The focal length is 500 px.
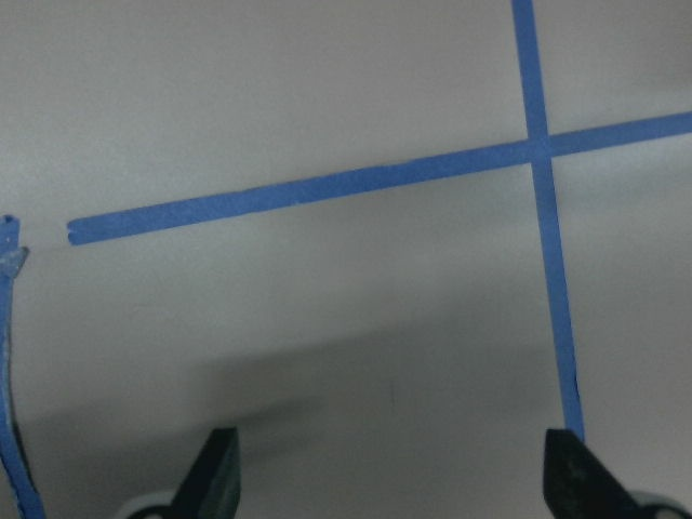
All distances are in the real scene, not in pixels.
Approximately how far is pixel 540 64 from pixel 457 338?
0.13 metres

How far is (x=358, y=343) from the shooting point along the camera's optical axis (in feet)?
0.73

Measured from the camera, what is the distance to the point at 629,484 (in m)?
0.26

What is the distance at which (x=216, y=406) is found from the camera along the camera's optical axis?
215 millimetres

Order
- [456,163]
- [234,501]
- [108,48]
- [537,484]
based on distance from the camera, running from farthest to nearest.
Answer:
[537,484]
[456,163]
[108,48]
[234,501]

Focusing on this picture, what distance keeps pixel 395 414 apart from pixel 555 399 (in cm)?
8.1

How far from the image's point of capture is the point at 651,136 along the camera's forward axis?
0.24 metres

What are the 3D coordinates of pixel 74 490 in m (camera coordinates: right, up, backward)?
(-0.115, -0.096, -0.208)

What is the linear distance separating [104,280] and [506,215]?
175 millimetres

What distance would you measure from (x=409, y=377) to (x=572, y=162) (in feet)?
0.41

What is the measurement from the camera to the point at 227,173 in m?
0.20

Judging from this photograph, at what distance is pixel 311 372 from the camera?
0.22m

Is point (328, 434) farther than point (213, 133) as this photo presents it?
Yes

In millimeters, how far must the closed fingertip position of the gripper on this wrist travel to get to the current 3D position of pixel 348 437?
72

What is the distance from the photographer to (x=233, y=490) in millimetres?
140

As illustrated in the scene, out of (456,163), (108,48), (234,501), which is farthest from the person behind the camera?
(456,163)

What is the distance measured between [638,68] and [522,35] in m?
0.06

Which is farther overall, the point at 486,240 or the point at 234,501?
the point at 486,240

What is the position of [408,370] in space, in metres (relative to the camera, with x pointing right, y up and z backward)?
(0.027, -0.050, -0.229)

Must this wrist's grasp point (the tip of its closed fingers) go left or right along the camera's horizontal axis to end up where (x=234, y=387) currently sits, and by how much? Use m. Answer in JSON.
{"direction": "left", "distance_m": 0.062}

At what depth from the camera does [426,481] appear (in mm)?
238

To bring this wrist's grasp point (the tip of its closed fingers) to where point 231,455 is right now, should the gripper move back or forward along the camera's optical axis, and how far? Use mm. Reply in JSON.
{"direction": "back", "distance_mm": 21}

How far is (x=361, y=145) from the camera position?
0.702 feet

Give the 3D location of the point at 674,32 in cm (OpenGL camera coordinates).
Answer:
(15.3, 10.7, -23.4)

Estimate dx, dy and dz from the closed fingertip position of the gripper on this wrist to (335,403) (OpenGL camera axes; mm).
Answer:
(-18, -6, -65)

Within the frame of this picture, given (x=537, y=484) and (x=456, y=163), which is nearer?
(x=456, y=163)

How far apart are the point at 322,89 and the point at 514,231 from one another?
107mm
